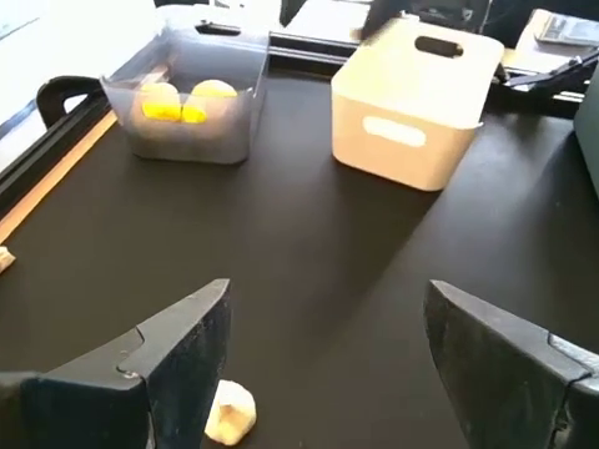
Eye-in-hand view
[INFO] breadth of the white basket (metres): 0.134
